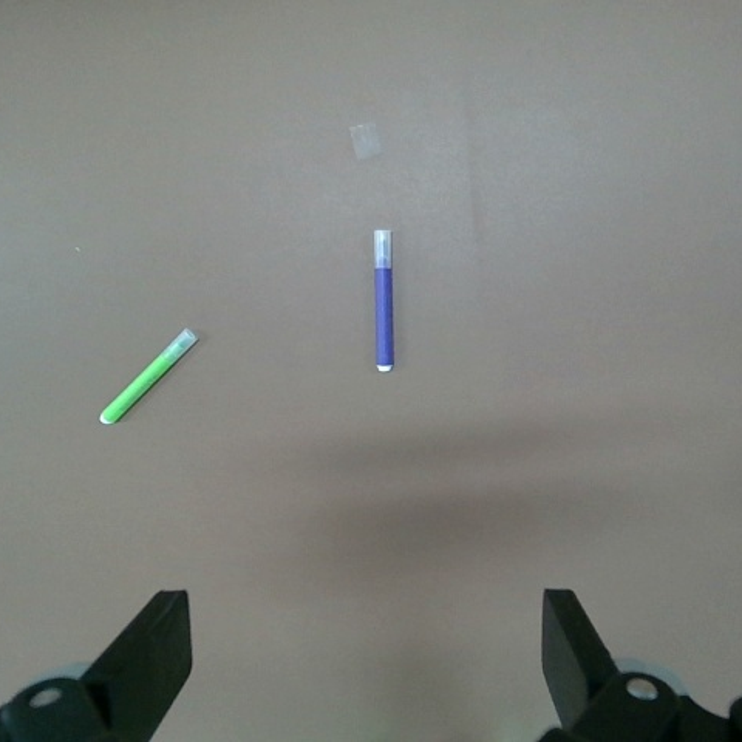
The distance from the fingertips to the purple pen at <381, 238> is 437mm.
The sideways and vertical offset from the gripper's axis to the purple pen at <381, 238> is 13mm left and 156mm up.
